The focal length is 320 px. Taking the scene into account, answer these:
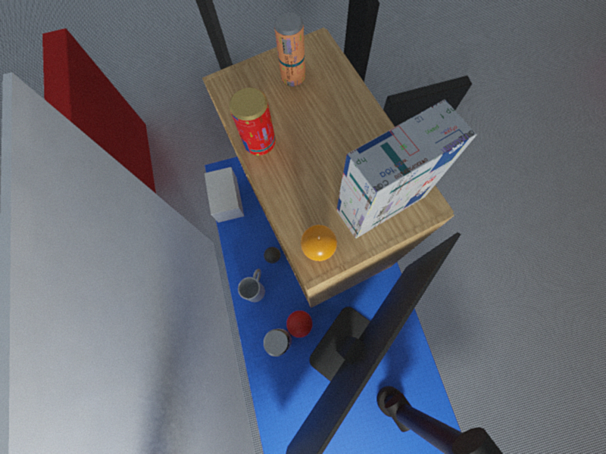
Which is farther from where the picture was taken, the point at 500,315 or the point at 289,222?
the point at 500,315

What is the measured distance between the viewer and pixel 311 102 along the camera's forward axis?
26.65 inches

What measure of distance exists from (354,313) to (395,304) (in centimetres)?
30.7

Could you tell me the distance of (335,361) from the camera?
0.982 m

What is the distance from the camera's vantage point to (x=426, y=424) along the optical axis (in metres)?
0.627

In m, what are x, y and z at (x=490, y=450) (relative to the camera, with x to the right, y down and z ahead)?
(0.263, 0.313, 0.447)

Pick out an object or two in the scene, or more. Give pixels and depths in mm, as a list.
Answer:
- can [253,120]: 533 mm
- mug [251,287]: 1065 mm
- ball [272,255]: 1043 mm

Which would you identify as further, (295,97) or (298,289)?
(298,289)

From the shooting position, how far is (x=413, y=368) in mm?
976

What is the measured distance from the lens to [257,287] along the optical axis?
106.4cm

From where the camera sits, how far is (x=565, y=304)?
6.199 feet

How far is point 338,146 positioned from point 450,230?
166.9cm

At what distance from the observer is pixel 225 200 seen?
1.077 m

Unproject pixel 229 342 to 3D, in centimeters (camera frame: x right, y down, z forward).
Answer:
(-42.0, 65.6, 181.5)

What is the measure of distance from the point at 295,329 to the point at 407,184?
657 mm

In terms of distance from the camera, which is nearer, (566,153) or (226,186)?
(226,186)

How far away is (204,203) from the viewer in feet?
7.125

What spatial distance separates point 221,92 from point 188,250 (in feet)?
3.343
